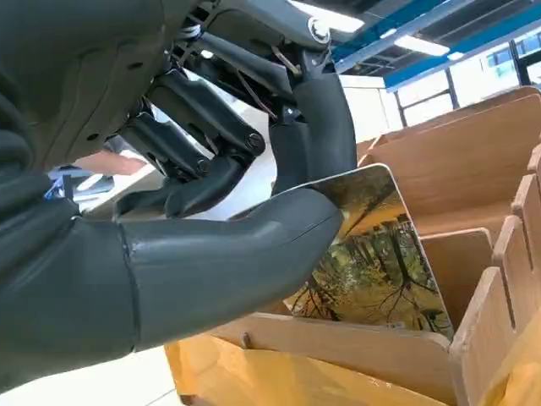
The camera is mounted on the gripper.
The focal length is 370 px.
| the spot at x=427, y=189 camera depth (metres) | 0.21 |
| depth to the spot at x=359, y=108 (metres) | 0.49 |
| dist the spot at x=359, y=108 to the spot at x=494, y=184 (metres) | 0.33 |
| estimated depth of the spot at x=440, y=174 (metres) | 0.20 |
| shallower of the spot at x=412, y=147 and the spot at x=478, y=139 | spot at x=478, y=139 |
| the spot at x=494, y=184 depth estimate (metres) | 0.18 |
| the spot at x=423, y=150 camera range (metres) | 0.20 |
